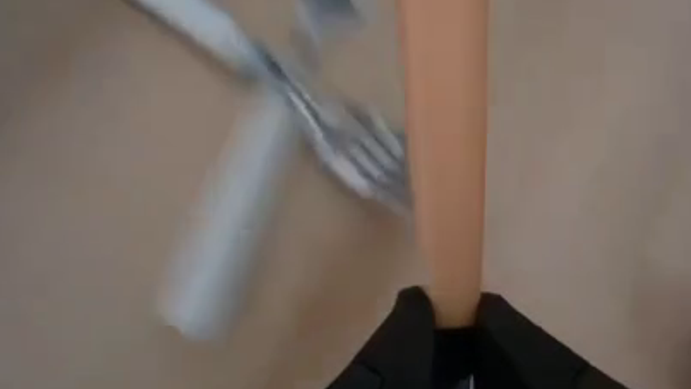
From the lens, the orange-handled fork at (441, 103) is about 80 millimetres away.
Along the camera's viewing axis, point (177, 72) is 206 millimetres out.
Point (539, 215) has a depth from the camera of 199 millimetres.
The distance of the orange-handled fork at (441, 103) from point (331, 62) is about 134 millimetres.
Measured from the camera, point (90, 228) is 194 millimetres away.
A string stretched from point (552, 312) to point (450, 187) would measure 131 millimetres.
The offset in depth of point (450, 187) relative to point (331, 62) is -124 millimetres.
